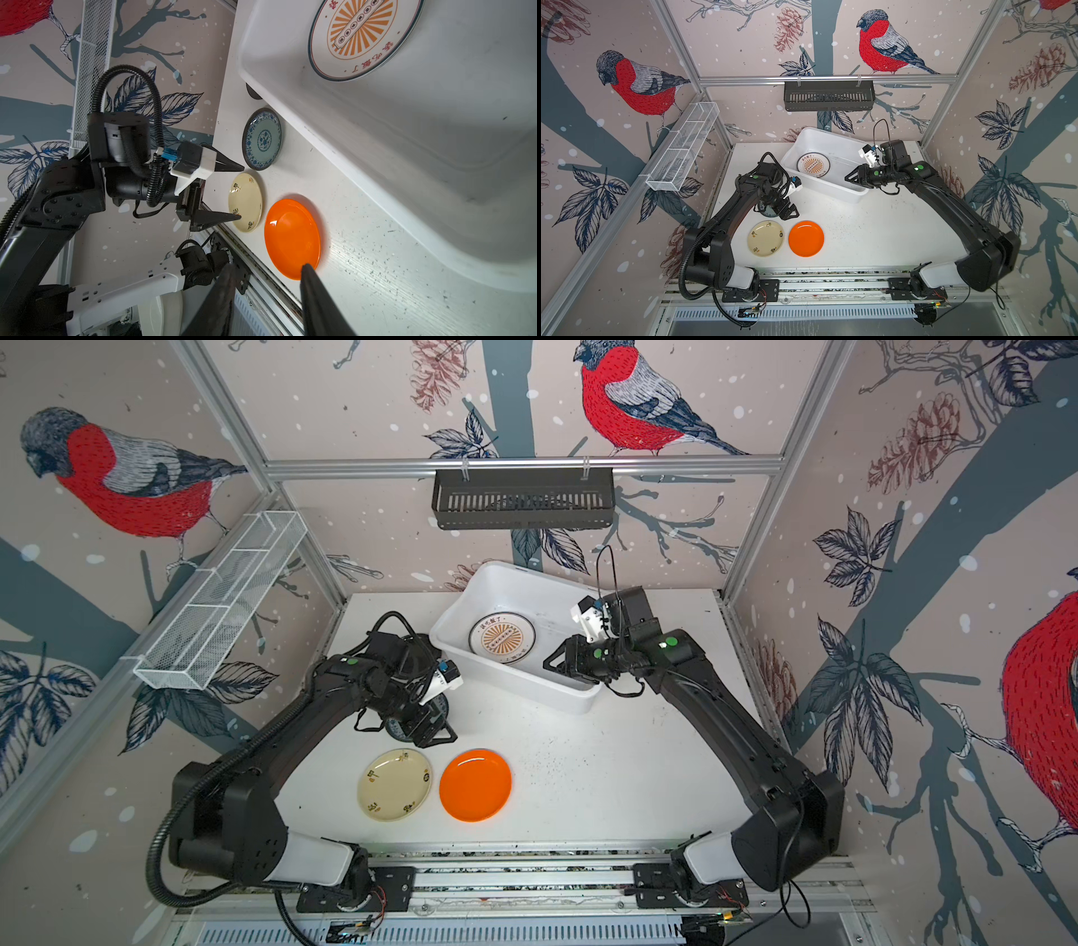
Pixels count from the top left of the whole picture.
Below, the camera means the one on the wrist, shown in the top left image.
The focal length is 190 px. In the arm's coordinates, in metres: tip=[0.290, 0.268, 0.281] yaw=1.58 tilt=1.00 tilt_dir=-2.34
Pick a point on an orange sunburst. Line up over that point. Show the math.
Orange sunburst: at (364, 38)
Spot straight below the gripper: (402, 223)
Gap right in the image: about -0.016 m
Gap up in the image: about 0.274 m
Image right, in the arm's axes = (cos(yaw), sin(yaw)) = (cos(1.58), sin(1.58)) = (-0.009, 1.000)
Image up, in the arm's axes = (-sin(yaw), cos(yaw)) = (-1.000, -0.009)
Move = gap right * image right + gap up * image up = -0.016 * (-0.009, 1.000) + 0.274 * (-1.000, -0.009) = (-0.274, -0.018) m
Target = tip + move = (0.290, 0.268) + (-0.274, -0.018) = (0.016, 0.250) m
Distance to move = sqrt((-0.274)^2 + (-0.018)^2) = 0.275 m
Lined up before moving (within 0.02 m)? 0.275 >= 0.02, so no
